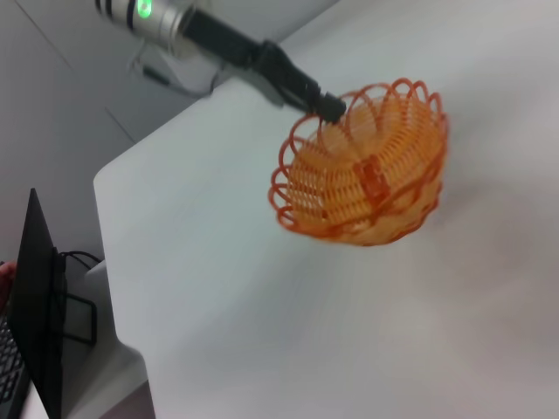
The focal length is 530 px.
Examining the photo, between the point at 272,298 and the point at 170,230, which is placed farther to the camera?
the point at 170,230

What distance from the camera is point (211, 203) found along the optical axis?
2.302ft

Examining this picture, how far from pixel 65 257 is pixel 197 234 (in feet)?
2.366

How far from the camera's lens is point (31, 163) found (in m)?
1.106

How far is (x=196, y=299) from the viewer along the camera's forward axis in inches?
23.42

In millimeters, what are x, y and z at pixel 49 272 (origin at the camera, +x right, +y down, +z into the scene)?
(-474, 125, 1072)

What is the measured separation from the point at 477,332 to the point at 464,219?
4.49 inches

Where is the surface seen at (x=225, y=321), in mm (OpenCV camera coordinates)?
(-62, 116, 551)

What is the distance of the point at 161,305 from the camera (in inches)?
24.35

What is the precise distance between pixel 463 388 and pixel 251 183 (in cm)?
38.1

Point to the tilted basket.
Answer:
[367, 170]

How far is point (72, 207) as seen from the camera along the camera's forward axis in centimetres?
119.7

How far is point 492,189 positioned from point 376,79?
0.866 feet

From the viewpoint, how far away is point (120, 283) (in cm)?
69.2

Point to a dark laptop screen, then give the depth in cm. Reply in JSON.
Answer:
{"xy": [39, 305], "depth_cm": 96.8}

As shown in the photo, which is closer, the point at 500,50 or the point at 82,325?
the point at 500,50

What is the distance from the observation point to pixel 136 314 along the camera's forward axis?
63.2 cm

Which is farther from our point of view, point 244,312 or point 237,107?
point 237,107

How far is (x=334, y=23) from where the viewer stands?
86.9cm
